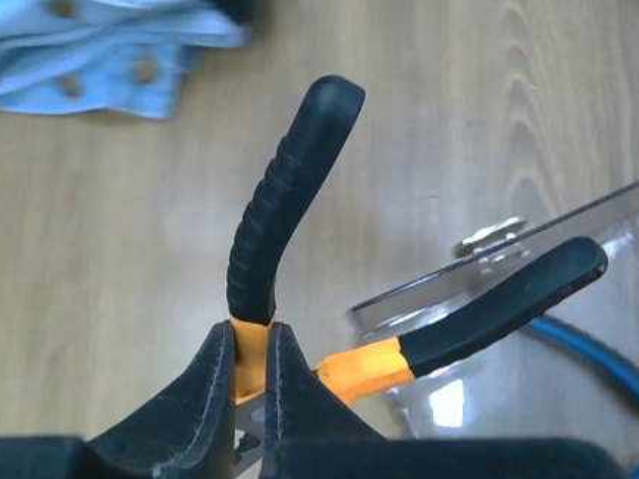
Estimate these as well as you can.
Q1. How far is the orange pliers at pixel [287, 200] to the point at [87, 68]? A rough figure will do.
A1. 31 centimetres.

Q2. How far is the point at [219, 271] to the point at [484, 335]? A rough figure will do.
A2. 23 centimetres.

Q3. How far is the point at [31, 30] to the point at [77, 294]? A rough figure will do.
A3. 17 centimetres.

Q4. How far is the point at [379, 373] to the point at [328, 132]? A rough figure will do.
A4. 6 centimetres.

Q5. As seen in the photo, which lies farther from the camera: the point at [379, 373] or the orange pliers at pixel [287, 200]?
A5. The point at [379, 373].

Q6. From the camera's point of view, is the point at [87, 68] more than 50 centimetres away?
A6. No.

